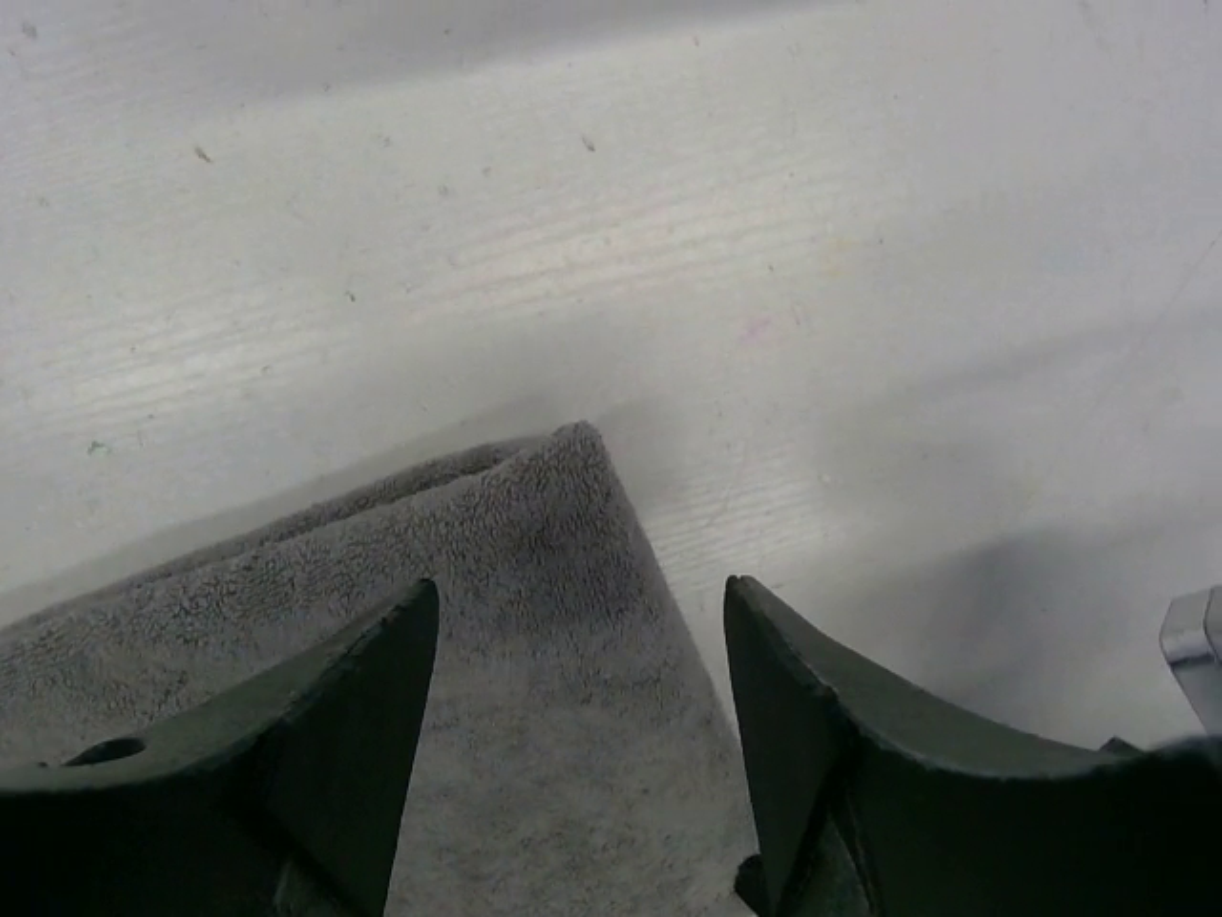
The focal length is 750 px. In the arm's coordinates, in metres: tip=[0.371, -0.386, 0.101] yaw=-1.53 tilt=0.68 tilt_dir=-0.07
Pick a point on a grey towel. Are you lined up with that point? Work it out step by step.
Grey towel: at (579, 772)
Where the gripper would land if it went straight down: (571, 508)
Offset right in the image ≈ 0.002 m
Offset up in the image ≈ -0.086 m
Image right, in the arm's axes = (cos(yaw), sin(yaw)) = (cos(-1.53), sin(-1.53)) = (0.041, -0.999)
Image up, in the arm's axes = (-sin(yaw), cos(yaw)) = (0.999, 0.041)
Move = offset right * image right + offset up * image up = 0.002 * (0.041, -0.999) + (-0.086) * (0.999, 0.041) = (-0.086, -0.006) m
New position = tip + move = (0.371, -0.386) + (-0.086, -0.006) = (0.285, -0.392) m
Length of the move = sqrt((-0.086)^2 + (-0.006)^2) = 0.086 m
Lined up (within 0.02 m)? 0.086 >= 0.02, so no
